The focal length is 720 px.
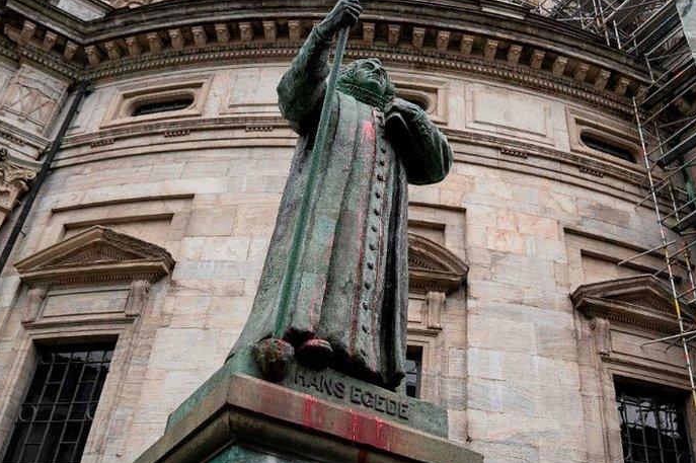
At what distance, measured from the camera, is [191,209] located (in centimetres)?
1322

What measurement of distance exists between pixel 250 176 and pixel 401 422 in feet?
33.5

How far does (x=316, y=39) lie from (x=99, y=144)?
1161 centimetres

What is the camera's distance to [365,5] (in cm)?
1568

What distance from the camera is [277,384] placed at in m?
3.45

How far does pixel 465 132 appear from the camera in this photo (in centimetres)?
1400

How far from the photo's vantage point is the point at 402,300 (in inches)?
169

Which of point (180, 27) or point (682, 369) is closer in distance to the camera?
point (682, 369)

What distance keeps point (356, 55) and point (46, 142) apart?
21.5 ft

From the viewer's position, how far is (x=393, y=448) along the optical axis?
3.46 metres

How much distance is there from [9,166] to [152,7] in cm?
499

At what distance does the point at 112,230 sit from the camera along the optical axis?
12953mm

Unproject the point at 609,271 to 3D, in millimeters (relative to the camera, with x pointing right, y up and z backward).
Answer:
(4750, -714, -12754)

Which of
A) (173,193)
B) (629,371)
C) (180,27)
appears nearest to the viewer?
(629,371)

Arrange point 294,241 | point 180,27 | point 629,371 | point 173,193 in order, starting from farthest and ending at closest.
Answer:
point 180,27
point 173,193
point 629,371
point 294,241

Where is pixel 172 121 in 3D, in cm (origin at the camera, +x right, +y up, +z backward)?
(-349, 220, -1482)

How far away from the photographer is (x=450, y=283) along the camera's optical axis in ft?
38.1

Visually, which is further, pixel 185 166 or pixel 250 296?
pixel 185 166

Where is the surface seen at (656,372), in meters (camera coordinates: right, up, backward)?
(5.15, -2.34, -11.55)

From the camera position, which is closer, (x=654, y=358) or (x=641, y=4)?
(x=654, y=358)

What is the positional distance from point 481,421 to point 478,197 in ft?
14.8

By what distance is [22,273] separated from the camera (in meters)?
12.8

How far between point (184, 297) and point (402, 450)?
885cm
